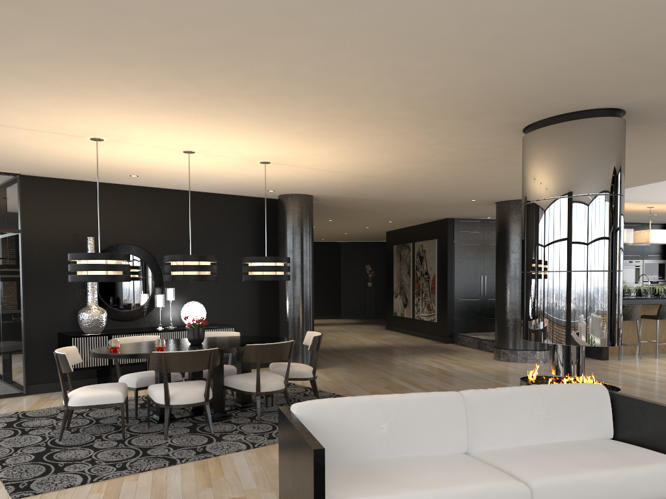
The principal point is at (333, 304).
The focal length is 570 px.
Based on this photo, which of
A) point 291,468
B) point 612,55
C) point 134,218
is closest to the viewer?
point 291,468

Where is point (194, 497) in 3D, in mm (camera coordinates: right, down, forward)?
(-916, 1273, 3786)

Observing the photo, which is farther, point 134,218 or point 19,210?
point 134,218

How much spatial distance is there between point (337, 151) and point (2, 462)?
407 centimetres

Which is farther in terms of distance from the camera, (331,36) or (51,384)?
(51,384)

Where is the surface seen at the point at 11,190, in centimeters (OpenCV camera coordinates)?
(-392, -139, 699)

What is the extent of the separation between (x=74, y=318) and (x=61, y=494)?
4109 millimetres

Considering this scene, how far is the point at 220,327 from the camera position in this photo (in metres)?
8.12

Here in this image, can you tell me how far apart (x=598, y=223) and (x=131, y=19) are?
139 inches

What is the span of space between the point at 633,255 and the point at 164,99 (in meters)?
12.7

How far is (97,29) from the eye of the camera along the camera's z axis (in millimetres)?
2978

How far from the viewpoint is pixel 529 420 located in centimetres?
326

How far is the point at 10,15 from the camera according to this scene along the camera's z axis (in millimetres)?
2818

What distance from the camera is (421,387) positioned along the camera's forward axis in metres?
7.54

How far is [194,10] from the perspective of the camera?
2.77 m

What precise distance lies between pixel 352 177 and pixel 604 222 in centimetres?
363

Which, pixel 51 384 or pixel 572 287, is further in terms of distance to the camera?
pixel 51 384

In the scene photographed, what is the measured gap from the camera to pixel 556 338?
4660 millimetres

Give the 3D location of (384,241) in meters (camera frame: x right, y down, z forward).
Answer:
(1.80, -2.23, 20.27)

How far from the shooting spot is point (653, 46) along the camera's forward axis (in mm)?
3233

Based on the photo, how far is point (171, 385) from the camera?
17.6 ft

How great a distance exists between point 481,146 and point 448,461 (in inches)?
147

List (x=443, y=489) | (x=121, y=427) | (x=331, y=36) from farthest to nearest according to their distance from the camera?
(x=121, y=427) → (x=331, y=36) → (x=443, y=489)
